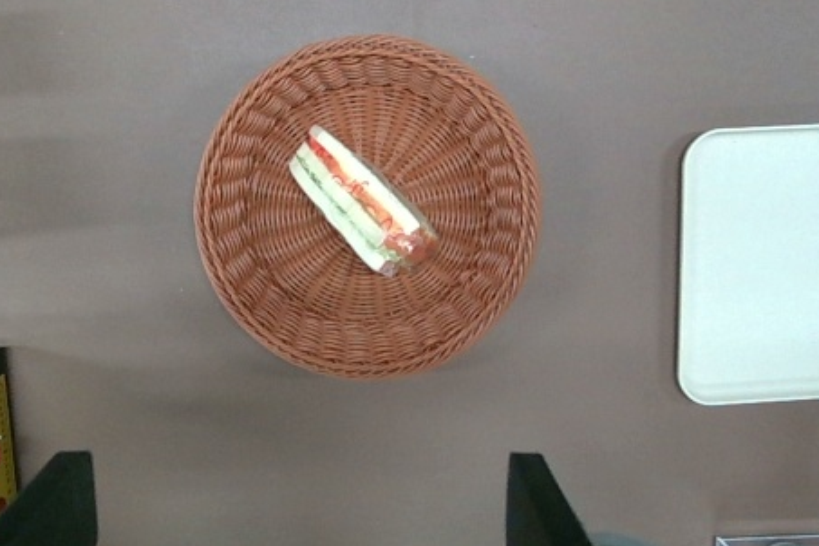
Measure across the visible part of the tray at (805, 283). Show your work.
Actual size: about 25.3 cm
Edge pixels: (805, 127), (805, 398)
Apparent size = 398 - 127 = 271 px
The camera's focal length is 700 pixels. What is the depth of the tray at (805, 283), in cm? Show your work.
Depth = focal length * actual size / apparent size = 700 * 25.3 / 271 = 65.4 cm
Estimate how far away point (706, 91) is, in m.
0.615
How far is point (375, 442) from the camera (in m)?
0.656
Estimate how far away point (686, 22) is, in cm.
60.5
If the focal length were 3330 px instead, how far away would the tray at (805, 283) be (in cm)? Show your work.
Depth = focal length * actual size / apparent size = 3330 * 25.3 / 271 = 310.9 cm
